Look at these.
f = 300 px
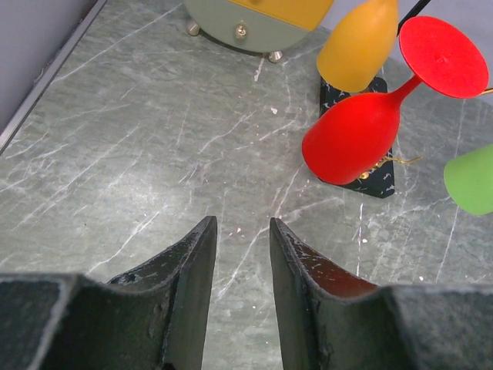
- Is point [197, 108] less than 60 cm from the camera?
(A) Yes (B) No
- (A)
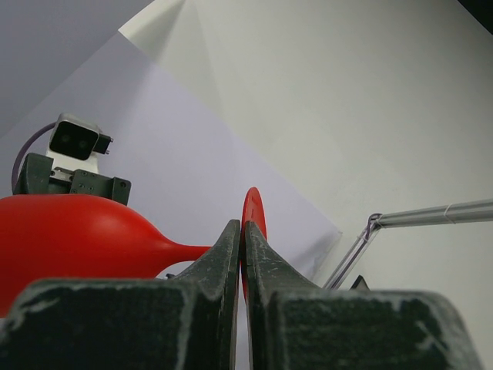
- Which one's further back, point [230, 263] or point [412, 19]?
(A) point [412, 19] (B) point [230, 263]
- (A)
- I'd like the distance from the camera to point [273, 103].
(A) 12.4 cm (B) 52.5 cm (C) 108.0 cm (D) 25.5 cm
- (C)
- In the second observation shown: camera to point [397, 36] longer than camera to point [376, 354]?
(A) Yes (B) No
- (A)
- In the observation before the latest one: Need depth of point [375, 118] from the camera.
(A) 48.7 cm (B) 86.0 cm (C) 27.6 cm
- (C)
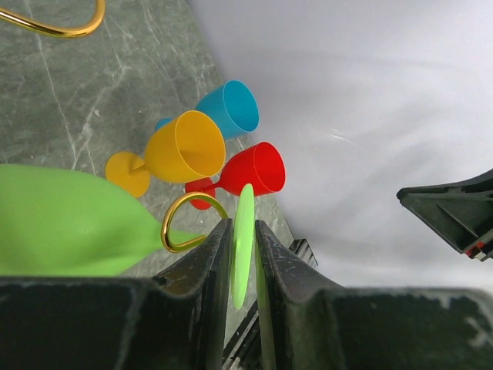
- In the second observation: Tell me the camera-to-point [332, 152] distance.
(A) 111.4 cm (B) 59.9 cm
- (A)
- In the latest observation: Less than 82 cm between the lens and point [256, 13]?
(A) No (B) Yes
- (B)
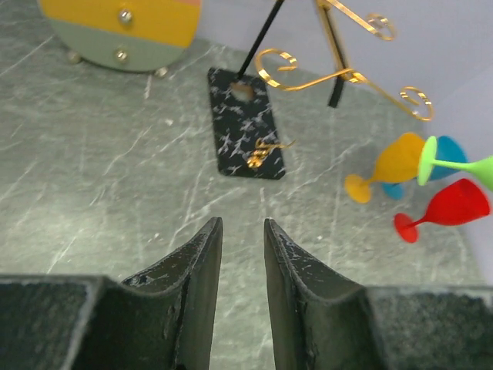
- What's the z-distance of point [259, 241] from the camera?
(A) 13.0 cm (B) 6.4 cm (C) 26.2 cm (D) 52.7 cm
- (D)
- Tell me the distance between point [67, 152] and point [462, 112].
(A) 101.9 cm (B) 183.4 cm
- (A)
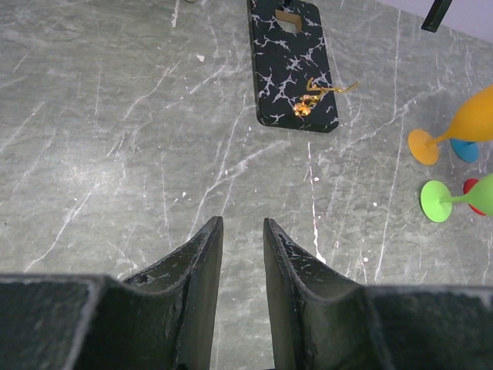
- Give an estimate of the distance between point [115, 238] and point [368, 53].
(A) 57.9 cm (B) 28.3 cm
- (A)
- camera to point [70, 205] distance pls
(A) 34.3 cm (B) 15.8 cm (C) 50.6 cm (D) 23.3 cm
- (A)
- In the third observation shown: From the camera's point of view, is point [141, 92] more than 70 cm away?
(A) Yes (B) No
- (B)
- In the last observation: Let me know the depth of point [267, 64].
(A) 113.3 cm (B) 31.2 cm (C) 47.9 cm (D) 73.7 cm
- (C)
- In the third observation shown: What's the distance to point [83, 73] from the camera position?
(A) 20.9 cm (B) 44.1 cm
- (B)
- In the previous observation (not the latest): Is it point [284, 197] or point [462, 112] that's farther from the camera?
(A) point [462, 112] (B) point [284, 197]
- (A)
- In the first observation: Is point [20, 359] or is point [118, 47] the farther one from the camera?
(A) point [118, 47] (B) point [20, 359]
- (A)
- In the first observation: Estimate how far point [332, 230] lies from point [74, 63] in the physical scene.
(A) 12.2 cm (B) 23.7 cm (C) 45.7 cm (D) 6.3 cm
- (C)
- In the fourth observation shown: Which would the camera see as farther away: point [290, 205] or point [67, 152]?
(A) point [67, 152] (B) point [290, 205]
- (B)
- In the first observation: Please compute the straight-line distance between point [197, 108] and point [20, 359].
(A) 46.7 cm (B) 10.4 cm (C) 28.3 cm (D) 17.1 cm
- (A)
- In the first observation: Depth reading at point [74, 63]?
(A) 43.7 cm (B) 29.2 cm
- (A)
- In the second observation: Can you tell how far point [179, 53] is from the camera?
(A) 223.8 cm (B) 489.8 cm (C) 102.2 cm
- (C)
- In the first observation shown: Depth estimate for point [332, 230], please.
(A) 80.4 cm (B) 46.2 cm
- (B)
